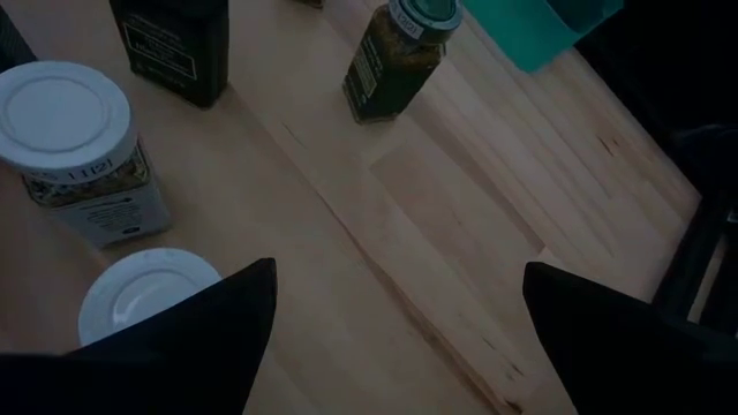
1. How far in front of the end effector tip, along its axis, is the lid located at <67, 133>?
Approx. 3.7 centimeters.
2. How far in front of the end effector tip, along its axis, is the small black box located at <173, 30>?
Approx. 13.0 centimeters.
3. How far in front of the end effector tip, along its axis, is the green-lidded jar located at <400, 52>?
Approx. 16.1 centimeters.
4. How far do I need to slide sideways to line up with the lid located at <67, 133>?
Left: 11.9 centimeters.
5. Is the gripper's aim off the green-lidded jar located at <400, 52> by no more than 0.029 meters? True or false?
False.
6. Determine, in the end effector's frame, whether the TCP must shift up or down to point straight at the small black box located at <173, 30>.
Up.
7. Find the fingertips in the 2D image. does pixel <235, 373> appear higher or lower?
Lower.
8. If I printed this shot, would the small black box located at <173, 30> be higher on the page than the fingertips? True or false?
True.
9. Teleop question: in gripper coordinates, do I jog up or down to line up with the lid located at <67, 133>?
Up.
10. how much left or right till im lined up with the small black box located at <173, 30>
Left: 12.0 centimeters.
